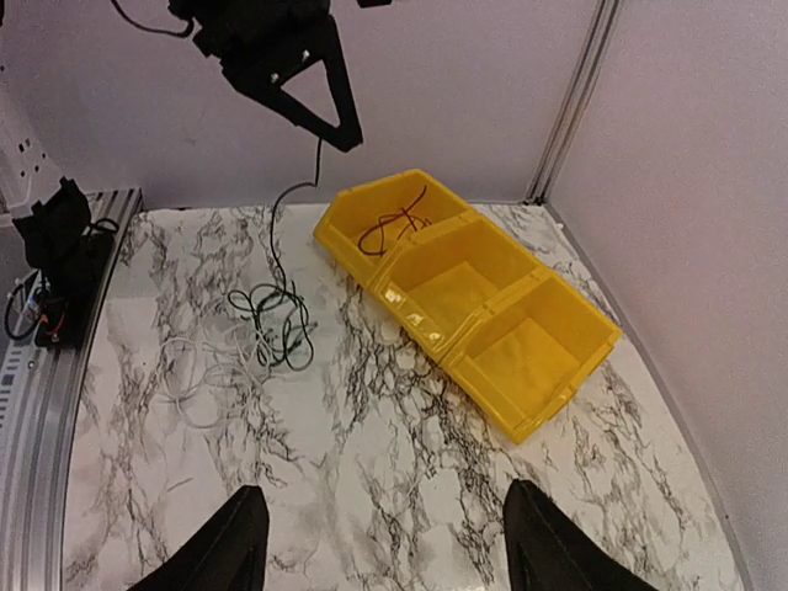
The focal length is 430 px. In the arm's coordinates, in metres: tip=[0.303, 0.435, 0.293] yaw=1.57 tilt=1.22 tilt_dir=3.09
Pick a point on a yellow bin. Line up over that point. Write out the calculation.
Yellow bin: at (490, 313)
Going straight down, the gripper lands at: (336, 586)
Error right in the image ≈ 0.139 m
Error up in the image ≈ 0.250 m
Image right, in the arm's axes = (cos(yaw), sin(yaw)) = (cos(1.57), sin(1.57)) = (0.001, 1.000)
Image up, in the arm's axes = (-sin(yaw), cos(yaw)) = (-1.000, 0.001)
Move = error right × image right + error up × image up = 0.139 × (0.001, 1.000) + 0.250 × (-1.000, 0.001) = (-0.250, 0.139) m
New position = tip + move = (0.303, 0.435) + (-0.250, 0.139) = (0.053, 0.574) m
Length of the move = √((-0.250)² + 0.139²) = 0.286 m
Lined up before the move (within 0.02 m)? 0.286 ≥ 0.02, so no
